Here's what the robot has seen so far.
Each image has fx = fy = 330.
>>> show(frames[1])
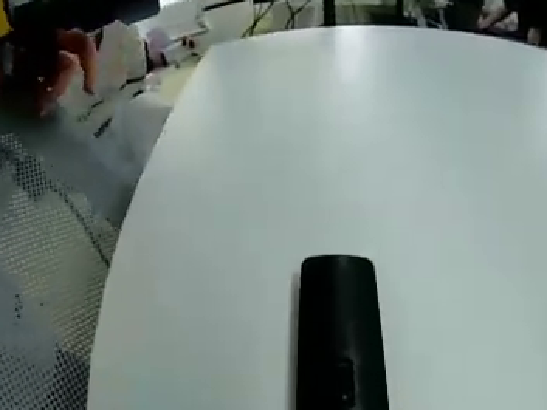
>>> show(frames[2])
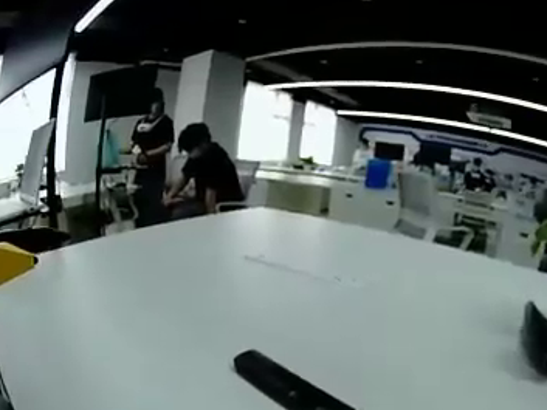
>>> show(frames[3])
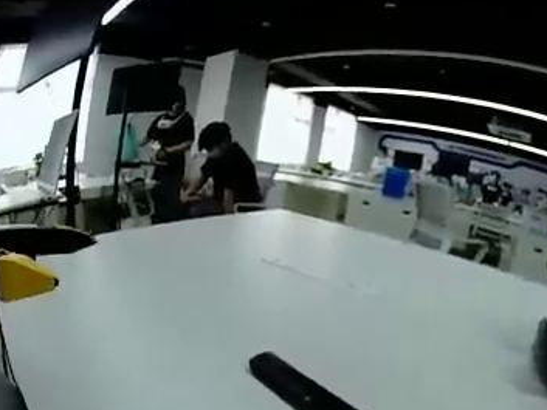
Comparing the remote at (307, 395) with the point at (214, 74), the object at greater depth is the point at (214, 74).
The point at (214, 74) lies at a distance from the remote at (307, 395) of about 435 cm.
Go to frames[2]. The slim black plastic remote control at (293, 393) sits 28 cm from the camera.
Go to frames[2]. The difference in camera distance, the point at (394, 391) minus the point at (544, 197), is -222 cm.
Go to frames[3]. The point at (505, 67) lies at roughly 281 cm from the camera.
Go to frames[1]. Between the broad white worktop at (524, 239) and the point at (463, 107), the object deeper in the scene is the point at (463, 107).
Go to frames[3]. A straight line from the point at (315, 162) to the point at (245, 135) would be 169 cm long.
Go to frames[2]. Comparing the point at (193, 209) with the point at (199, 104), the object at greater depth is the point at (199, 104).
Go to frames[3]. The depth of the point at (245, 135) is 436 cm.
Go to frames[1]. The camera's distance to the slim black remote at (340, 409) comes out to 10 cm.
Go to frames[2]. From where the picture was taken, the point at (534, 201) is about 259 cm away.
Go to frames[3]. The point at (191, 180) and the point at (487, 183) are 449 cm apart.
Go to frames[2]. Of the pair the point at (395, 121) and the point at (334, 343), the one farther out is the point at (395, 121).
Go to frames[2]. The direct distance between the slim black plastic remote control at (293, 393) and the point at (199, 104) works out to 411 cm.
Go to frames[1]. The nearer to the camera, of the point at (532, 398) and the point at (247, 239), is the point at (532, 398).
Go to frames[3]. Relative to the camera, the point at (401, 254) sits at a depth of 93 cm.
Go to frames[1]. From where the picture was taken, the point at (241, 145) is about 29 cm away.
